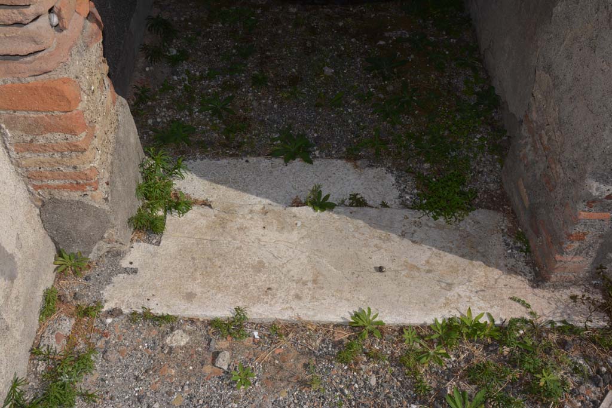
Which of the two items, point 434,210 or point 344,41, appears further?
point 344,41

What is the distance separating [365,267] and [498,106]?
6.90 ft

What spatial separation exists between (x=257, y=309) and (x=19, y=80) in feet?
5.66

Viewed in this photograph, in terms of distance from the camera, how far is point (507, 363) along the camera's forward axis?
115 inches

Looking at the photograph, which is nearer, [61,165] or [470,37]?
[61,165]

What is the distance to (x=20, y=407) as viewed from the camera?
8.62ft

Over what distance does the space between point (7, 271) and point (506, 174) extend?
3.27 m

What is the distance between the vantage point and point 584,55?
2.70m

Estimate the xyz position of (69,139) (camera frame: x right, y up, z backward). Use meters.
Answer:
(-1.24, 0.34, -2.73)

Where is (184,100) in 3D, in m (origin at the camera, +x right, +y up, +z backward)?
(-1.07, 0.92, -4.59)

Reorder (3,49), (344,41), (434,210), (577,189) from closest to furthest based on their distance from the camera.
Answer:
(3,49)
(577,189)
(434,210)
(344,41)

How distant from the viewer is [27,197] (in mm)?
2904

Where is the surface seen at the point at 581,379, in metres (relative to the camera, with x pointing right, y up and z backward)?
(1.52, -0.96, -2.86)

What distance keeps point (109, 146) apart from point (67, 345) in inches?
45.2

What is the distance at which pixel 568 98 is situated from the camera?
2869 millimetres

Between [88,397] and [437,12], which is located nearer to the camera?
[88,397]

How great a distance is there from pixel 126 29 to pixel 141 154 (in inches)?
62.9

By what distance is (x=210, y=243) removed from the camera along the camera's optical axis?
3414 mm

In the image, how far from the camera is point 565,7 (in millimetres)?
2939

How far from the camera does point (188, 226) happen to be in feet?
11.5

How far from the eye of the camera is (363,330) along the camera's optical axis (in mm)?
3002

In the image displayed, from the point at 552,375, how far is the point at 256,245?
1.88 metres

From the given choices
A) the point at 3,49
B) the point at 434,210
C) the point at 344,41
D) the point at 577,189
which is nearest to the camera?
the point at 3,49
